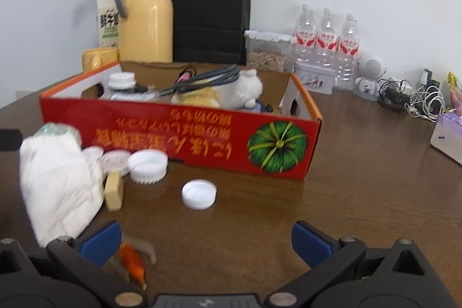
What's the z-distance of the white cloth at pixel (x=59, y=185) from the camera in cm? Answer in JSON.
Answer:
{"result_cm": 20.4}
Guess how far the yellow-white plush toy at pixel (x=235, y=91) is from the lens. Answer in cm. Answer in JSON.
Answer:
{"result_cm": 32.5}
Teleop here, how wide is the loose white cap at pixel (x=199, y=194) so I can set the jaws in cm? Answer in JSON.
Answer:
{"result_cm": 3.1}
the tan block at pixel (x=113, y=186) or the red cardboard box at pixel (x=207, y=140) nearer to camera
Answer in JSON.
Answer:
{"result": "tan block"}
